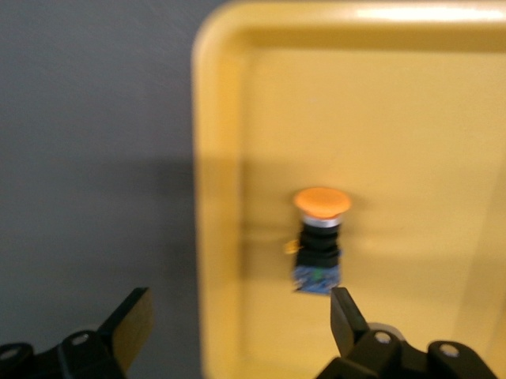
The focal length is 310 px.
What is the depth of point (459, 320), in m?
0.252
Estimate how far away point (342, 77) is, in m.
0.212
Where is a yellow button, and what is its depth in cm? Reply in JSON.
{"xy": [322, 203], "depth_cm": 21.4}
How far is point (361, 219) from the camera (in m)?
0.241
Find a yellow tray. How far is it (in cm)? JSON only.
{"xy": [371, 100], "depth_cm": 21.3}
